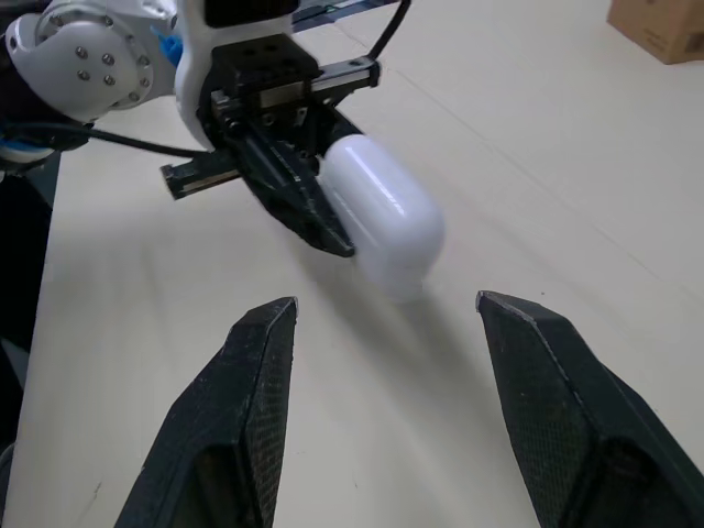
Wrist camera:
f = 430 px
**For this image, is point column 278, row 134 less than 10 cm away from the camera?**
nope

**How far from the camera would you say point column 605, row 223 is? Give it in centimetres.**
about 31 cm

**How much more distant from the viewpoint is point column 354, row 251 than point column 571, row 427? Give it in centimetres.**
about 8 cm

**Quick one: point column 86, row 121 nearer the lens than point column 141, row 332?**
yep

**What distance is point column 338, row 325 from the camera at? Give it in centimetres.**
about 28 cm

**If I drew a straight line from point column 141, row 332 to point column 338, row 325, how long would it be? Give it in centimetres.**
about 14 cm

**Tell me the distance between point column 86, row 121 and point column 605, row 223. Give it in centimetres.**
about 35 cm

